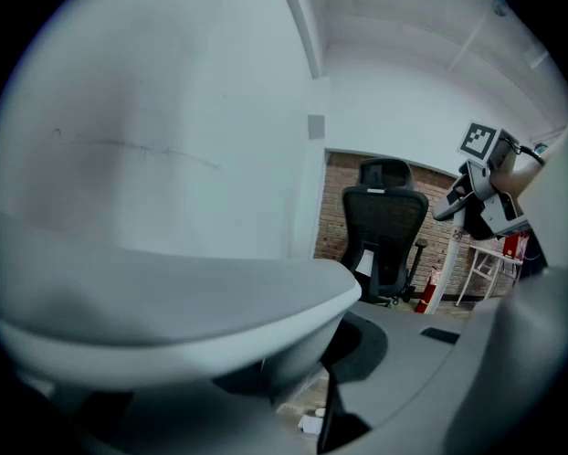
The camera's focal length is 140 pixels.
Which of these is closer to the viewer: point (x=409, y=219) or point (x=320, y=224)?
Point (x=409, y=219).

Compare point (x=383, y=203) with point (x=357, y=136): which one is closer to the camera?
Point (x=383, y=203).

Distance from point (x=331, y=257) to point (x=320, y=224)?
About 15.4 inches.

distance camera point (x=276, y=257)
About 36.8 inches.

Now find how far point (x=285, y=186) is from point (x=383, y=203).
About 22.9 inches.

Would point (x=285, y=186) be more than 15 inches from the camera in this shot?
Yep.

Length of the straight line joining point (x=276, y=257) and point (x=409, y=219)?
About 32.4 inches.

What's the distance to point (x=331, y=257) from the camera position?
About 58.4 inches.

